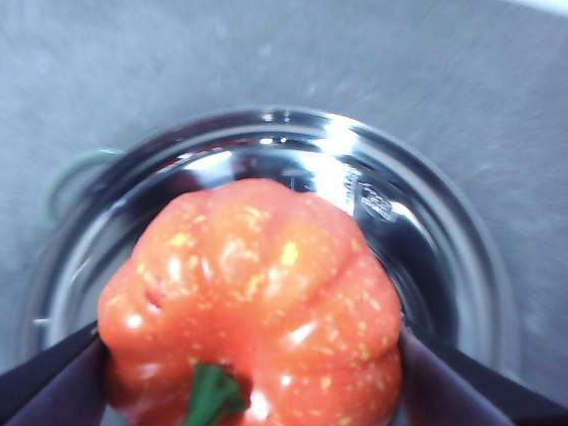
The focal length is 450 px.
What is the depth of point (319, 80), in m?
0.469
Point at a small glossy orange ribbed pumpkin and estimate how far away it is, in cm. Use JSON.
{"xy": [251, 335], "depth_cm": 10.7}
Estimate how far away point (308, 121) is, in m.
0.265
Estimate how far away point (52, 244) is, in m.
0.262
